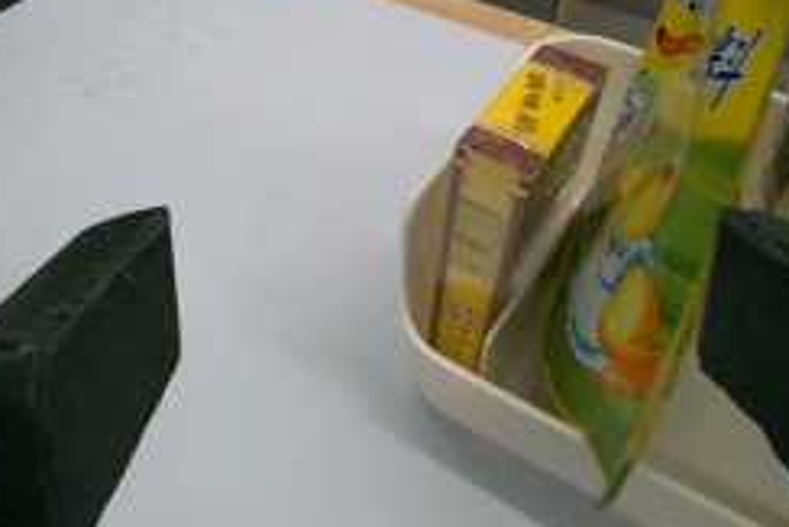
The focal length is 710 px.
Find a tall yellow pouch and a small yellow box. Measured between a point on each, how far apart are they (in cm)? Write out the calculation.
Tall yellow pouch: at (635, 253), depth ≈ 18.1 cm
Small yellow box: at (522, 143), depth ≈ 19.2 cm
Difference across the image ≈ 4.0 cm
Depth difference = 19.2 − 18.1 = 1.1 cm
Distance = √(difference across the image² + depth difference²) = √(4.0² + 1.1²) = 4.1 cm
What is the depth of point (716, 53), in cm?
16.7
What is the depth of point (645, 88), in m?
0.24
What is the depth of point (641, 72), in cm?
25.2
